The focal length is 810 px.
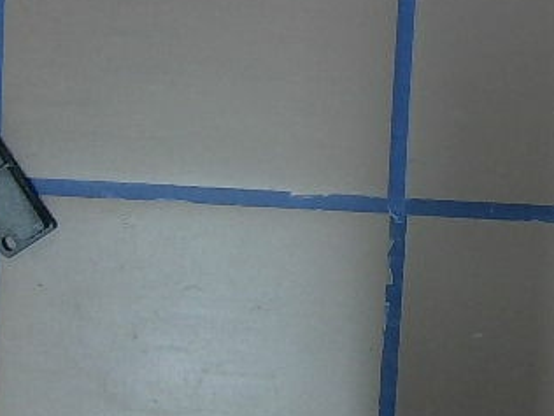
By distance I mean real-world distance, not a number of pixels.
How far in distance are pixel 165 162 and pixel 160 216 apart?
0.106ft

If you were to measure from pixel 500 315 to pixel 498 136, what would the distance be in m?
0.106

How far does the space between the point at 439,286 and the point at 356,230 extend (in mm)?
59

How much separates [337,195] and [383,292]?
0.063 m

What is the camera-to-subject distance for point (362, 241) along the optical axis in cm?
47.9

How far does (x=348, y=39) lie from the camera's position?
1.550 feet

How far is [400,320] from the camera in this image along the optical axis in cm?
48.0

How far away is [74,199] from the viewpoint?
49.3 centimetres

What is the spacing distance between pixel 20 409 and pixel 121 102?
193mm

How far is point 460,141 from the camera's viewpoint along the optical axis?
0.470 metres

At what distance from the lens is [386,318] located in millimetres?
481

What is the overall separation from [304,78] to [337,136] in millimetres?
39

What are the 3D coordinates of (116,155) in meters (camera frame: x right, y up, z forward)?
(-0.094, 0.031, 0.489)

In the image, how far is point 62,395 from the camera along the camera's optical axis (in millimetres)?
501

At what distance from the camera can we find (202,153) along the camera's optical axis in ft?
1.589

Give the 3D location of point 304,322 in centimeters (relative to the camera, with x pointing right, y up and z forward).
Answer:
(1.6, -6.8, 48.5)

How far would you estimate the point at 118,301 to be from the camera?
0.494m

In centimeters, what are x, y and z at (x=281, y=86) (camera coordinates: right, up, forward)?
(0.3, 7.1, 47.8)
